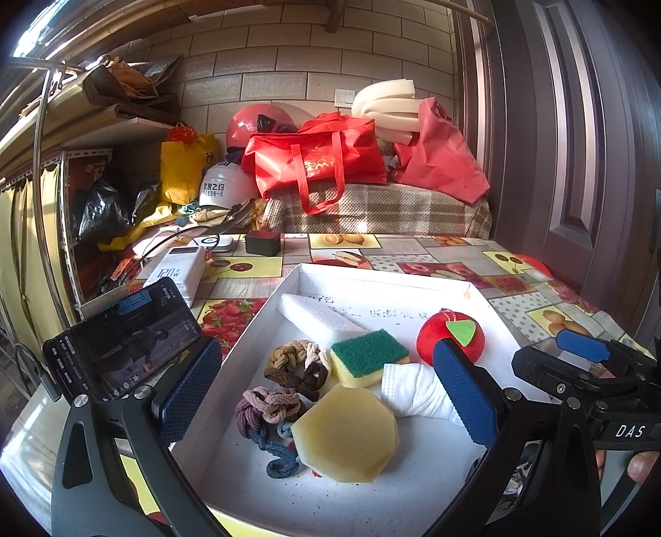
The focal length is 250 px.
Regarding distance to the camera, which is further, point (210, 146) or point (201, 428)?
point (210, 146)

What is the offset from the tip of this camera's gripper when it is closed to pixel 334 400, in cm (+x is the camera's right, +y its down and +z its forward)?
(0.5, 4.3, 0.8)

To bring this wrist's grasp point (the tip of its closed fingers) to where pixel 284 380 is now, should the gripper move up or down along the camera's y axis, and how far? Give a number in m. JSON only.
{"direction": "down", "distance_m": 0.049}

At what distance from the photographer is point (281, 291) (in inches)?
11.19

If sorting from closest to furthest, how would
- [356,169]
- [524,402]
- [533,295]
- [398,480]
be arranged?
[524,402]
[398,480]
[533,295]
[356,169]

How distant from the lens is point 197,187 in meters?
0.752

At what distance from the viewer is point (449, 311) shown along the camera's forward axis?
0.764ft

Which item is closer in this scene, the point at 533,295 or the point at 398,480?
the point at 398,480

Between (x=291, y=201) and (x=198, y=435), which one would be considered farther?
(x=291, y=201)

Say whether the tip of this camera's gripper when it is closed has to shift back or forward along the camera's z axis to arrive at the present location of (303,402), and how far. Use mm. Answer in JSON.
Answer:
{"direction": "forward", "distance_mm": 35}

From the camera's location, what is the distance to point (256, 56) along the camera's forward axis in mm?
758

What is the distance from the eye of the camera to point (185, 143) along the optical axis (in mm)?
655

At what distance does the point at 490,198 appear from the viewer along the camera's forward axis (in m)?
0.753

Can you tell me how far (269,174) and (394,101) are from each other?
461mm

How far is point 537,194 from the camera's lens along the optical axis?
0.677m

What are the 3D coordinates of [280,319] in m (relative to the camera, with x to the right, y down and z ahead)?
(-0.050, 0.052, 0.268)

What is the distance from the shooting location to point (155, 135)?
0.683 meters

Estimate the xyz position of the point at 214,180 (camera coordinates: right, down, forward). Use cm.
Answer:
(-36.8, -29.4, 74.0)

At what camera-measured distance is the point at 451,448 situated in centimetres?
13.7

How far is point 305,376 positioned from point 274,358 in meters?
0.032

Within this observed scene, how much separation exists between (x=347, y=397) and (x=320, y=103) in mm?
1055

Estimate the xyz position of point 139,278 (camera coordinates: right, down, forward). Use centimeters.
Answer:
(-31.9, 1.3, 34.7)

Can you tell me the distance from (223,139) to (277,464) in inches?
42.71

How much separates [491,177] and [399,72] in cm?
61.0

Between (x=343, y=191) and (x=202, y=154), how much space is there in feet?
1.667

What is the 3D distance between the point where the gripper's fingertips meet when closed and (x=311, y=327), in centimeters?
10.0

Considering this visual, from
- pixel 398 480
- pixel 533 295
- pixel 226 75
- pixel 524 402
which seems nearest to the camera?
pixel 524 402
